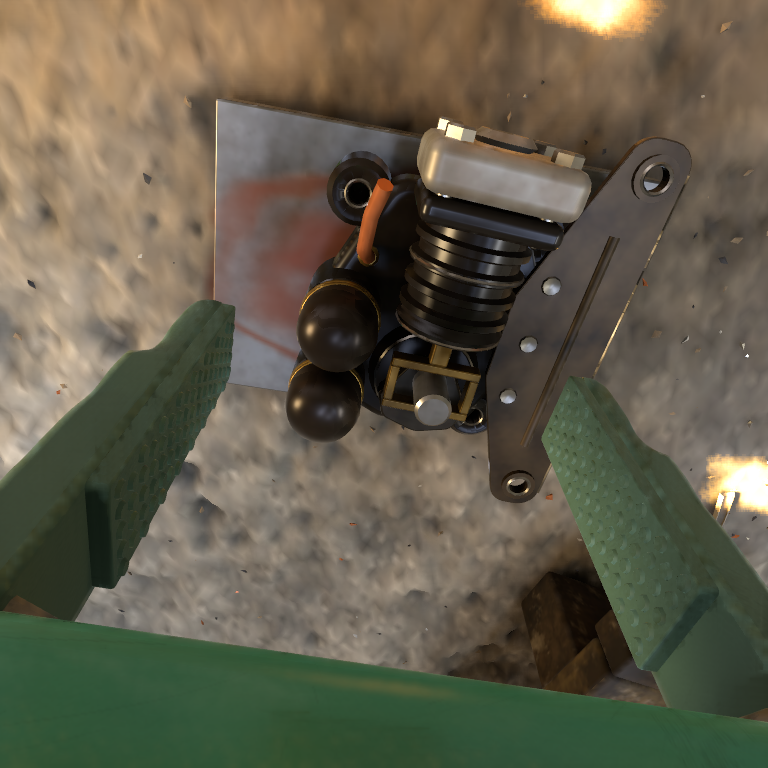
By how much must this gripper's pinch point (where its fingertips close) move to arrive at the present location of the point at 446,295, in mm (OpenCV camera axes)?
(14, -21, 2)

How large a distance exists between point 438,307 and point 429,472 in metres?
0.134

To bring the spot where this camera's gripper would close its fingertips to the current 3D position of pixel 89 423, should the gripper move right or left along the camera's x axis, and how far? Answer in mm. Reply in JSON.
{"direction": "left", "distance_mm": 50}

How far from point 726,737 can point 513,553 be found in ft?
0.845

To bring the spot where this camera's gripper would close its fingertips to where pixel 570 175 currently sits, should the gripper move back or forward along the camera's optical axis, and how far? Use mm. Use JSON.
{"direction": "back", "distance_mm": 18}

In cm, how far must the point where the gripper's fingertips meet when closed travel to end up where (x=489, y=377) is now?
6.1

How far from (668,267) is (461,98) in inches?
4.20

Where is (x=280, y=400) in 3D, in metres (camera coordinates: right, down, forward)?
(-0.049, 0.008, 0.250)

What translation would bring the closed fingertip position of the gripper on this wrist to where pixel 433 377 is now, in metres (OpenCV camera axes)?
(0.012, 0.001, 0.027)

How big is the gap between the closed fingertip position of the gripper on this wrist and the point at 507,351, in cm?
6.0

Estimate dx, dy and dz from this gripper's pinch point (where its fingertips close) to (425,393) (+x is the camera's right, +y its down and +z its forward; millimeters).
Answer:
(9, 6, 19)

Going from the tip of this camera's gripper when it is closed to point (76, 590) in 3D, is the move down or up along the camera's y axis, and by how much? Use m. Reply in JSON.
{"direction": "down", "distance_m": 0.034}

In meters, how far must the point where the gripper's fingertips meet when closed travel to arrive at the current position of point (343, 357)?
0.022

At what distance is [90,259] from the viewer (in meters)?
0.216

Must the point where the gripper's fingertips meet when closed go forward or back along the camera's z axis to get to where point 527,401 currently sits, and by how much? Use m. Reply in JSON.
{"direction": "forward", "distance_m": 0.054}

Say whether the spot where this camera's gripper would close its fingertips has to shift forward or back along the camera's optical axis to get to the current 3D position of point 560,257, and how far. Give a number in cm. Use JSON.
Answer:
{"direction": "forward", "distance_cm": 2.7}

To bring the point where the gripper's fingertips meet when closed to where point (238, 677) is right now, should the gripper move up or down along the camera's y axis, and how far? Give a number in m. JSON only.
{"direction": "down", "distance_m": 0.027}

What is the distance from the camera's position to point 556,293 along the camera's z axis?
0.179 metres

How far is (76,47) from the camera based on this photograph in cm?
18.0

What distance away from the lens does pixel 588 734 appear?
0.147ft
